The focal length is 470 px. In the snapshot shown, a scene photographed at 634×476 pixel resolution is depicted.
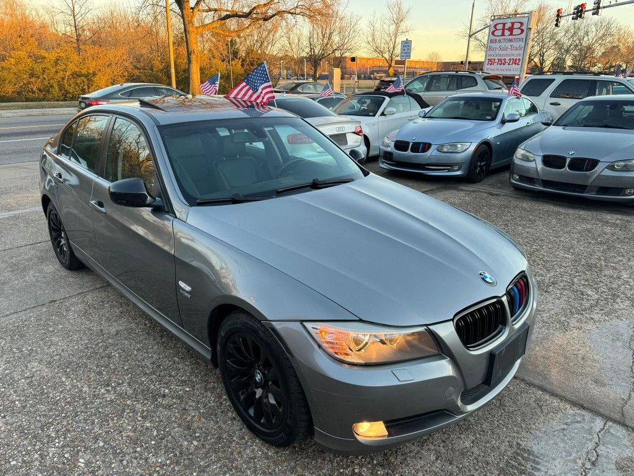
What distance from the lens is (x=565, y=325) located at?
3545mm

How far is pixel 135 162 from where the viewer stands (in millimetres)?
3123

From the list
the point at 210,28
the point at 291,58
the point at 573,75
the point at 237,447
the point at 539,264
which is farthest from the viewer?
the point at 291,58

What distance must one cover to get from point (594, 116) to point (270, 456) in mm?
7599

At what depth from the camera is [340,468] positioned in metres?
2.27

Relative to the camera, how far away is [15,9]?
3522 centimetres

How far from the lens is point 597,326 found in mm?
3521

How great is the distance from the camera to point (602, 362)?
122 inches

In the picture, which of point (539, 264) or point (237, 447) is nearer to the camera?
point (237, 447)

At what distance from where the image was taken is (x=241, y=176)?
3.05m

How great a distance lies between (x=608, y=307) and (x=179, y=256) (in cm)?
339

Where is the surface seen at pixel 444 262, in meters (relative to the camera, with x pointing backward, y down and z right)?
(-2.36, 0.12, 0.64)

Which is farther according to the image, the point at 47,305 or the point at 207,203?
the point at 47,305

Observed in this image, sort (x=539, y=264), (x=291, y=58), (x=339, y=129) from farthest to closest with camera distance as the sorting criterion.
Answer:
(x=291, y=58) → (x=339, y=129) → (x=539, y=264)

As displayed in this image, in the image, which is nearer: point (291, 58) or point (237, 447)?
point (237, 447)

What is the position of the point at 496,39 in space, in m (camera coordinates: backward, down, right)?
(-18.23, -7.72, 7.02)

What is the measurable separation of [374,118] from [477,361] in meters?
8.39

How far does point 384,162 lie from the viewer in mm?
8562

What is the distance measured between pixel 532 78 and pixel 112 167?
12501 mm

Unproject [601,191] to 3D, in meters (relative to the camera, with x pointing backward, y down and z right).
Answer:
(-6.32, -0.62, 3.85)

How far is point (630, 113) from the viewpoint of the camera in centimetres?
721

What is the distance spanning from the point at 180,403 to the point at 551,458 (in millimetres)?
1998

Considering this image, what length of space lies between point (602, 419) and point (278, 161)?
2.53 metres
